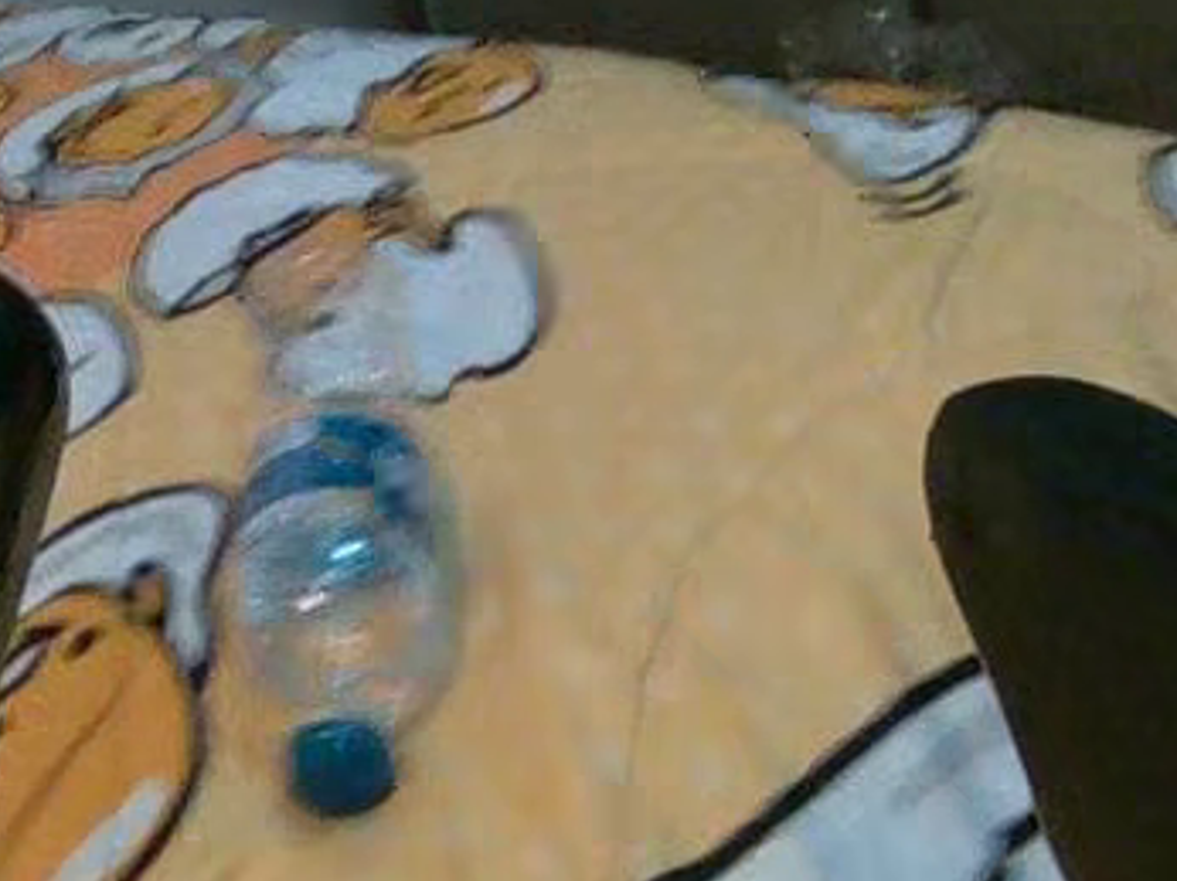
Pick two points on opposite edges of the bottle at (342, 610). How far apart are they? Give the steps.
True span ≈ 6.7 cm
Edges: (233, 610), (460, 610)
Span in pixels = 460 - 233 = 227 px
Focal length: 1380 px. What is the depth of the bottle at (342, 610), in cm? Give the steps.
Distance from the camera = focal length × true span / span in pixels = 1380 × 6.7 / 227 = 40.7 cm
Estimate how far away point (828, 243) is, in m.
0.524
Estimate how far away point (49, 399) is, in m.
0.100
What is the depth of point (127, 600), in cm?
43.2
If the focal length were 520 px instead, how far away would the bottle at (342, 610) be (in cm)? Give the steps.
Distance from the camera = focal length × true span / span in pixels = 520 × 6.7 / 227 = 15.3 cm
